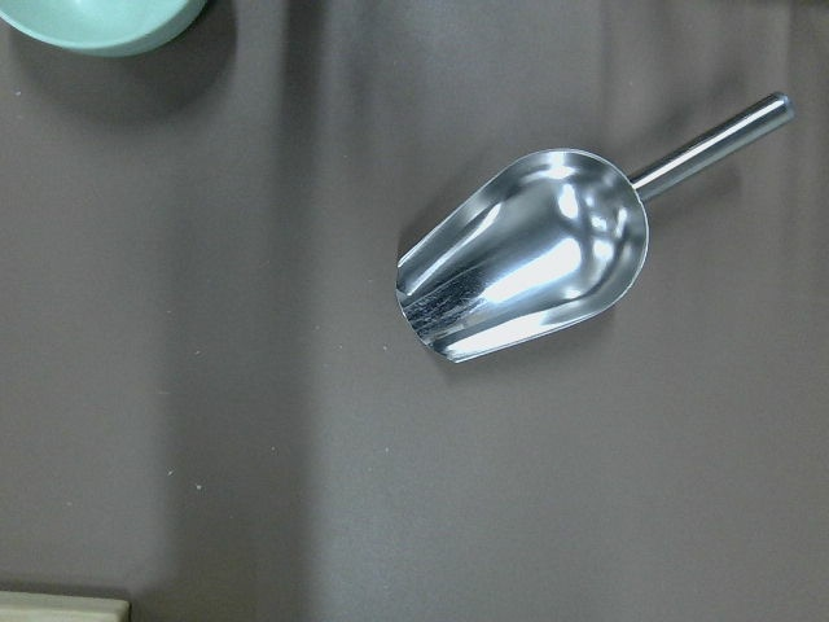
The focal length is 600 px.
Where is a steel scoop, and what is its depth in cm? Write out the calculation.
Position in the image: (525, 253)
Edge pixels: (552, 150), (641, 268)
Span in pixels = √((641 - 552)² + (268 - 150)²) = 148 px
Real span ≈ 8.4 cm
Distance = focal length × real span / span in pixels = 600 × 8.4 / 148 = 34.1 cm
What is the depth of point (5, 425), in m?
0.367
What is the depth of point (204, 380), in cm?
37.1
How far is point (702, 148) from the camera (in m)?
0.335
